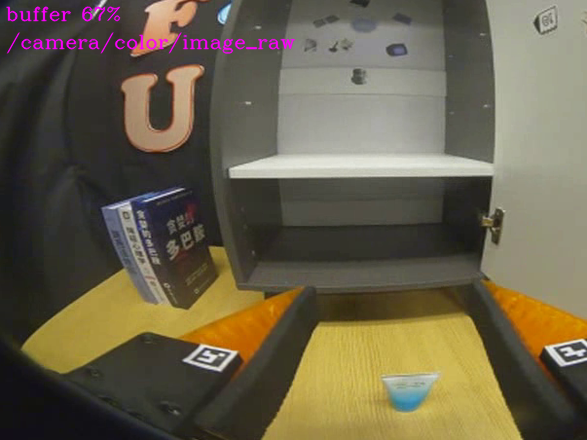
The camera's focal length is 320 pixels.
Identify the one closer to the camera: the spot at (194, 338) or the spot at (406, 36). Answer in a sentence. Looking at the spot at (194, 338) and the spot at (406, 36), what sits nearer the lens is the spot at (194, 338).
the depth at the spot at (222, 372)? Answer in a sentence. The spot at (222, 372) appears at a camera distance of 8.2 centimeters.
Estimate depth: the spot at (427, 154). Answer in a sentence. The camera sees the spot at (427, 154) at a depth of 62.8 centimeters.
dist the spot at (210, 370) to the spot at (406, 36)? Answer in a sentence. A string stretched from the spot at (210, 370) to the spot at (406, 36) would measure 74.0 centimeters.
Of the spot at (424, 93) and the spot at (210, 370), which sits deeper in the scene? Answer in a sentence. Of the spot at (424, 93) and the spot at (210, 370), the one with the larger depth is the spot at (424, 93).
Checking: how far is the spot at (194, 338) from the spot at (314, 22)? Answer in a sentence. The distance separating the spot at (194, 338) and the spot at (314, 22) is roughly 71.7 centimeters.
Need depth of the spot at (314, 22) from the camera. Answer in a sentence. From the lens, the spot at (314, 22) is about 57.8 centimeters away.
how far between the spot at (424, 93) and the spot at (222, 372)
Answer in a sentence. A straight line from the spot at (424, 93) to the spot at (222, 372) would be 69.5 centimeters long.
